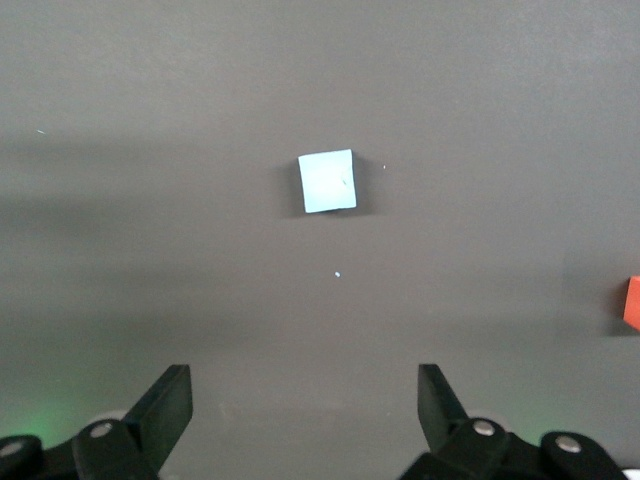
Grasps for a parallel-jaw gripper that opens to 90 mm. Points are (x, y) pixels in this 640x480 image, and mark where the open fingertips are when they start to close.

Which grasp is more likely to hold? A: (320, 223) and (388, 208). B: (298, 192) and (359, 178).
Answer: B

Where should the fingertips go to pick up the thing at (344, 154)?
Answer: [[295, 183], [361, 175]]

